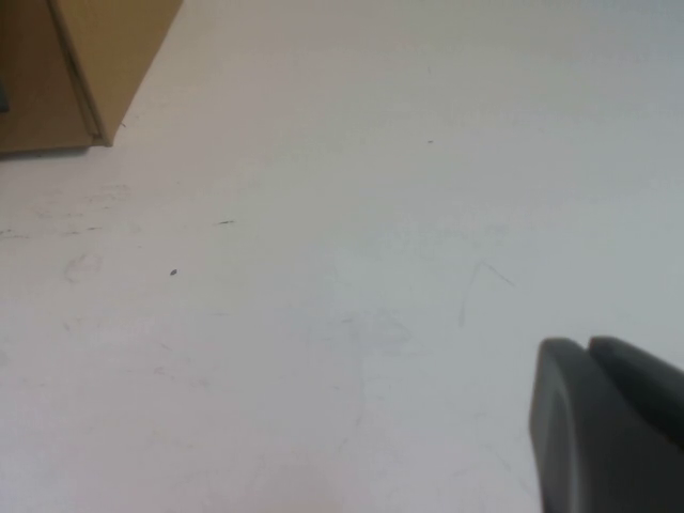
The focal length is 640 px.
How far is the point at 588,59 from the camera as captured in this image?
0.49m

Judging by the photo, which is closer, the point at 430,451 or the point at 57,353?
the point at 430,451

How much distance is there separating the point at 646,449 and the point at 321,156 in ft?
1.20

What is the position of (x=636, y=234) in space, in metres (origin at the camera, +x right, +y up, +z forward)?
(0.157, 0.015, 0.339)

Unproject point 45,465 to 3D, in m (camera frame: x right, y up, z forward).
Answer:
(-0.116, -0.082, 0.263)

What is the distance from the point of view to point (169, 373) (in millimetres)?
293

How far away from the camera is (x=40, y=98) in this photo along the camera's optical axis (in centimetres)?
42.5

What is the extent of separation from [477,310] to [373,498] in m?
0.11

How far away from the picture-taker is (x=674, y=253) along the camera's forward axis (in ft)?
1.07

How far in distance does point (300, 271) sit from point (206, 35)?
34.4cm

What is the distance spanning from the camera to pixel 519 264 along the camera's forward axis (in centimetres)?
32.9

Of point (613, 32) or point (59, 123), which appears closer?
point (59, 123)

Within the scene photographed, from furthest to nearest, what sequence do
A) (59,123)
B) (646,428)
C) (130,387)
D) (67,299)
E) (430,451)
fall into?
(59,123)
(67,299)
(130,387)
(430,451)
(646,428)

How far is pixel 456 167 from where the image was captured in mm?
400

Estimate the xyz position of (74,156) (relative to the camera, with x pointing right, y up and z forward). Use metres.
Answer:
(-0.178, 0.074, 0.448)

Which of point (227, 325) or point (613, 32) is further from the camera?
point (613, 32)

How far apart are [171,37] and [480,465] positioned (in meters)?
0.49

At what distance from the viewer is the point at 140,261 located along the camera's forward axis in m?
0.36

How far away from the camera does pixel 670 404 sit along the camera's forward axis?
0.281ft

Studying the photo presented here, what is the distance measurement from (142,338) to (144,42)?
1.047ft

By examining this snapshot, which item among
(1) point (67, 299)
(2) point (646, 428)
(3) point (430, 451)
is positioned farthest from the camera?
(1) point (67, 299)

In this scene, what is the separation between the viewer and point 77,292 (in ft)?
1.12

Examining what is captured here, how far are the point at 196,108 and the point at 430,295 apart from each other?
0.26 metres
